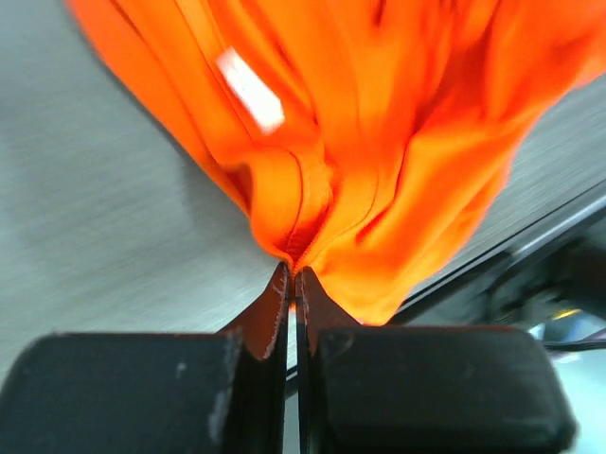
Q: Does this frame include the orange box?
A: no
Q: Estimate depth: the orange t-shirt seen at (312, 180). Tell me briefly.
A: Looks like 17.4 cm.
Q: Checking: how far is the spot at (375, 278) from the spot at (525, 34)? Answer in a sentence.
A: It's about 15.2 cm.
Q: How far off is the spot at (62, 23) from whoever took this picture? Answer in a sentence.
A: The spot at (62, 23) sits about 12.7 cm away.
